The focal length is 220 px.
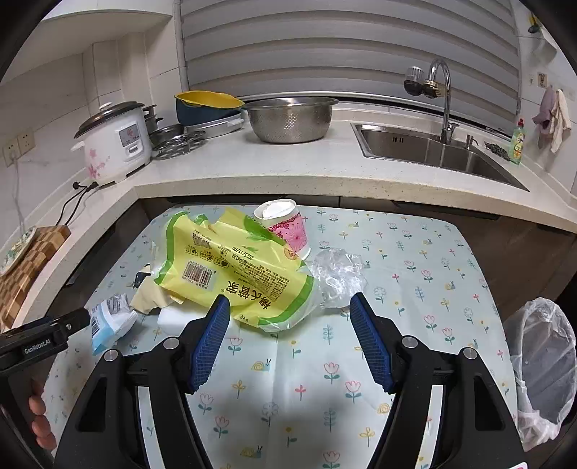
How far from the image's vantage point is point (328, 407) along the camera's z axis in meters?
0.168

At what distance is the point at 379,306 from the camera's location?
0.823 ft

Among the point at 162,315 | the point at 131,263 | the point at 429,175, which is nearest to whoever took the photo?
the point at 162,315

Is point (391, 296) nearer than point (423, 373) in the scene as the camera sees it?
No

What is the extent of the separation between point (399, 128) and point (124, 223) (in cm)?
98.7

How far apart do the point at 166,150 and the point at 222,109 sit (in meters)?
0.236

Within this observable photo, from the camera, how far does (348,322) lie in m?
0.241

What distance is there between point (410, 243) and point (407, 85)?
0.513 m

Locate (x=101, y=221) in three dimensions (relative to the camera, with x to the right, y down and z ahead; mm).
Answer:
(-421, -47, 366)

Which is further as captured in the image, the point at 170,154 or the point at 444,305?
the point at 170,154

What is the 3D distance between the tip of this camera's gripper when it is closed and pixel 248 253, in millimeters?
74

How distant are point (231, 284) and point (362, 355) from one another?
15.7cm

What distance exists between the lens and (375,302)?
25.6 cm

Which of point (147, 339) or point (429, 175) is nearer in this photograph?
point (147, 339)

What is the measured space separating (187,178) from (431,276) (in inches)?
19.51

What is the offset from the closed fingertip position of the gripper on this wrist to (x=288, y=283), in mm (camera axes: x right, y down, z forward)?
(-2, -2, 59)

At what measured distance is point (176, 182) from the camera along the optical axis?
0.437 metres

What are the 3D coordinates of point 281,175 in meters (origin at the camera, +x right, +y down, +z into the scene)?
(-0.016, -0.123, 0.397)

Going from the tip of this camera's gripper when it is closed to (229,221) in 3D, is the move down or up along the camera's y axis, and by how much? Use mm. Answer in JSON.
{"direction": "up", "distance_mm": 62}

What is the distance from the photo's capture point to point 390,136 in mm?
730

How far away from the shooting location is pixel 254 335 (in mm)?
237

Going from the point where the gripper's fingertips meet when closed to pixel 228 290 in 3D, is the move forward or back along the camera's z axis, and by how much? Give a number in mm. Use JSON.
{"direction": "forward", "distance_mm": 83}

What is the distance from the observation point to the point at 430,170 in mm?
403

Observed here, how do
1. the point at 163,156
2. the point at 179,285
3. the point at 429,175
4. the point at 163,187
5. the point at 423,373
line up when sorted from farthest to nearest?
the point at 163,156, the point at 163,187, the point at 429,175, the point at 179,285, the point at 423,373

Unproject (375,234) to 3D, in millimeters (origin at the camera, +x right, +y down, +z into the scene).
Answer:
(143, -14, 357)

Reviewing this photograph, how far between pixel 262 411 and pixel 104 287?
14.19 inches

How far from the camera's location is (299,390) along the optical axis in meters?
0.185
